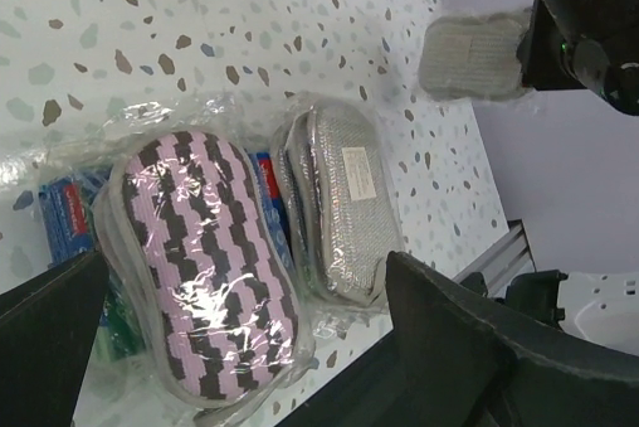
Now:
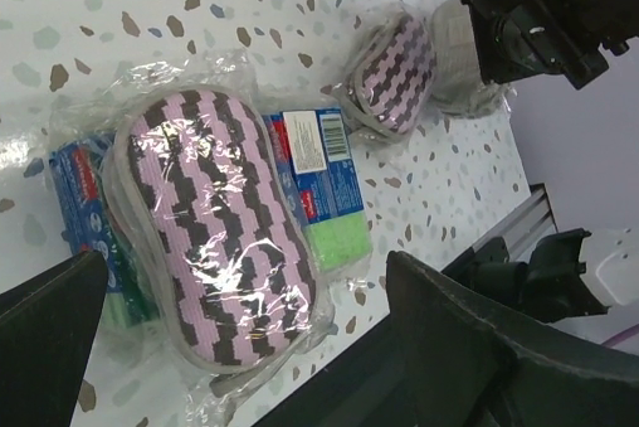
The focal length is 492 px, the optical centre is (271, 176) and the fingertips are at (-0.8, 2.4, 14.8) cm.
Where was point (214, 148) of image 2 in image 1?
[204, 187]
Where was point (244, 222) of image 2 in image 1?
[231, 258]
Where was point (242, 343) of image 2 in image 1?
[227, 377]
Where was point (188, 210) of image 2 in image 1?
[178, 247]
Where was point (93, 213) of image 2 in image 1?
[82, 247]
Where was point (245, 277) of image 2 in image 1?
[232, 312]
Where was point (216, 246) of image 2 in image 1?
[205, 282]
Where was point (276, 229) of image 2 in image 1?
[261, 266]
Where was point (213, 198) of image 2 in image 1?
[203, 235]
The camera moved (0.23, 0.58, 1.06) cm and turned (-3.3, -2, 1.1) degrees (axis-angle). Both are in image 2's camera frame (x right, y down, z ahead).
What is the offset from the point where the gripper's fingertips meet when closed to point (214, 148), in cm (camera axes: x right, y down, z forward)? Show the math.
Match in image 1: (204, 187)
Lens distortion: small
With the camera's turn undone = (204, 187) rotated by (3.3, 2, -1.1) degrees = (221, 160)
Parallax in y = 160 - 148 = 12 px
Pixels from centre = 160 - 176 = -16 px
Depth = (focal length * move down - pixels from centre * move ahead) / parallax = (492 * 0.58 - (-16) * 1.06) / 12 = (285.36 - (-16.96)) / 12 = 302.32 / 12 = 25.2 cm
Right of the camera = (x - centre x) * depth / focal length = (214 - 271) * 25.2 / 492 = -2.9 cm
Down from the camera = (y - centre y) * depth / focal length = (148 - 176) * 25.2 / 492 = -1.4 cm
Offset = (right, down, depth) - fingertips = (-2.9, -1.4, 25.2) - (-0.8, 2.4, 14.8) = (-2.1, -3.8, 10.4) cm
Between the fingers? no
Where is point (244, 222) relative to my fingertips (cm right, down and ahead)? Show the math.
Match in image 1: (231, 258)
Lens distortion: small
With the camera's turn undone = (231, 258) rotated by (3.3, 2, -1.1) degrees = (250, 230)
Parallax in y = 230 - 222 = 8 px, too small to triangulate
Estimated depth ≈ 26.2 cm
Right of the camera = (x - centre x) * depth / focal length = (244 - 271) * 26.2 / 492 = -1.4 cm
Down from the camera = (y - centre y) * depth / focal length = (222 - 176) * 26.2 / 492 = 2.4 cm
Offset = (right, down, depth) - fingertips = (-1.4, 2.4, 26.2) - (-0.8, 2.4, 14.8) = (-0.6, 0.0, 11.4) cm
Between the fingers? no
